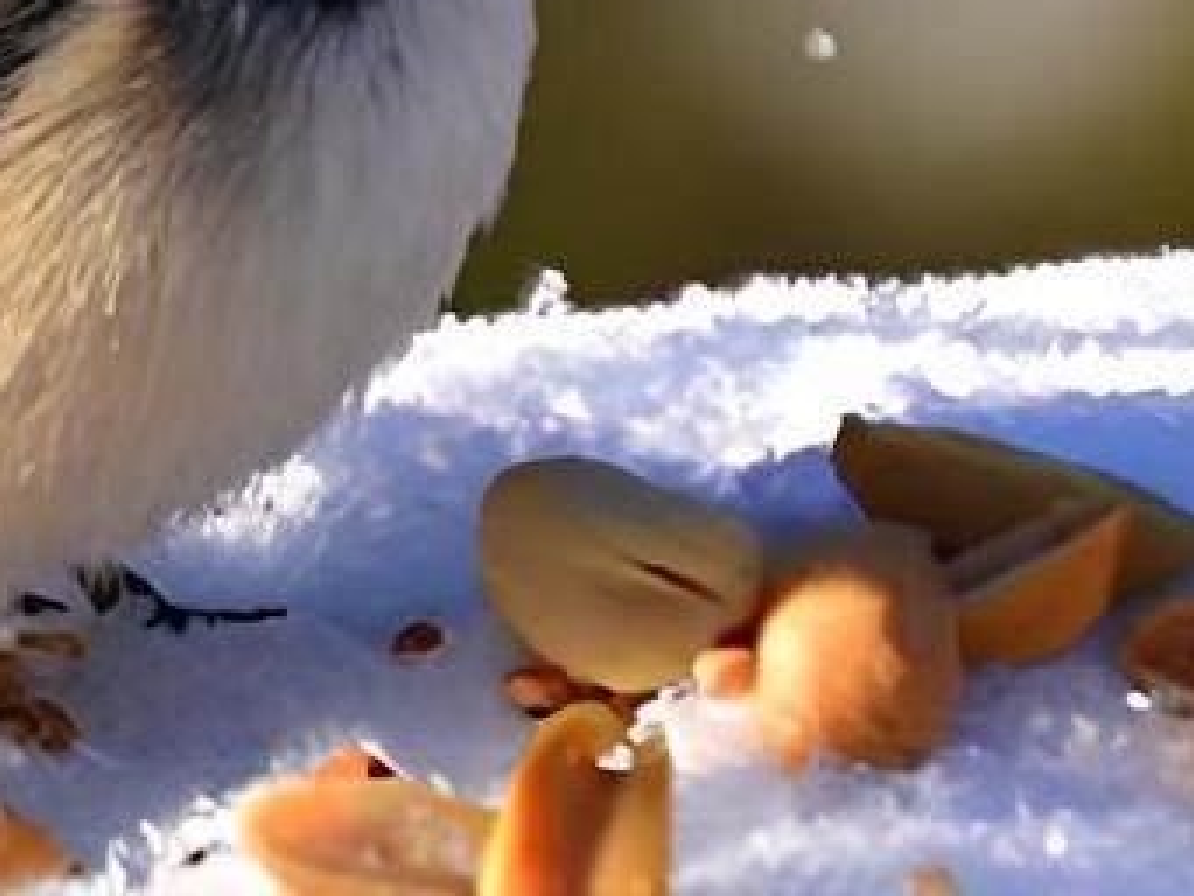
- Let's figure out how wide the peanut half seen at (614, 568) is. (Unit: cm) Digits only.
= 0.9
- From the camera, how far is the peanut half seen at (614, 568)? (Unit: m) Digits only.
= 0.234
